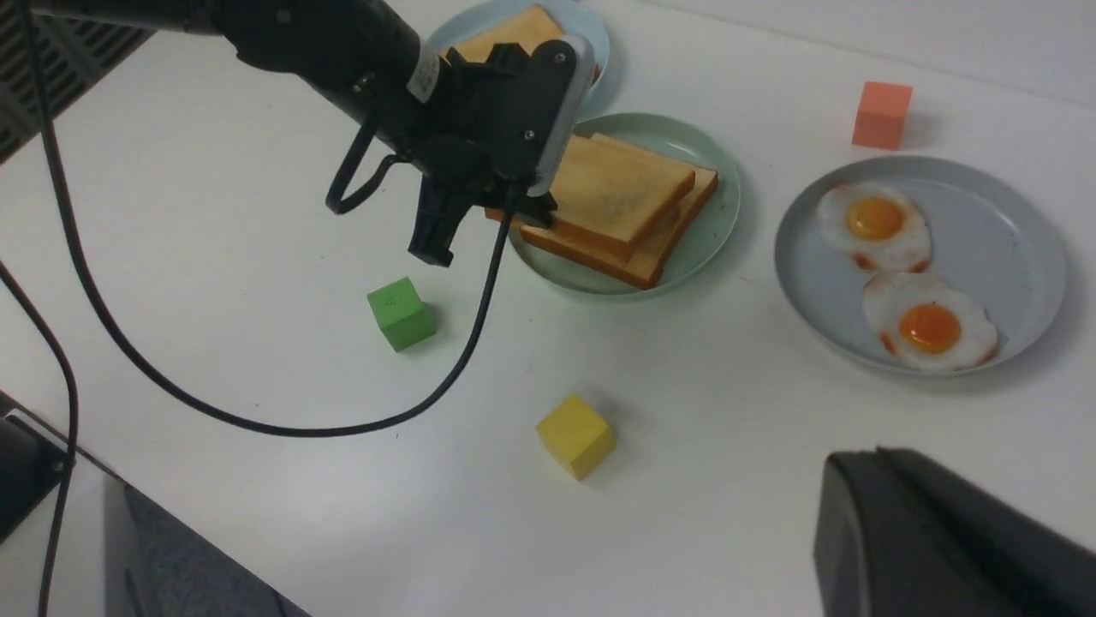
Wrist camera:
Find the true width of the green cube at (405, 320).
1) 3.6 centimeters
2) 7.6 centimeters

1

Quick one: is the yellow cube at (576, 434) under 3 centimeters wide?
1) No
2) Yes

1

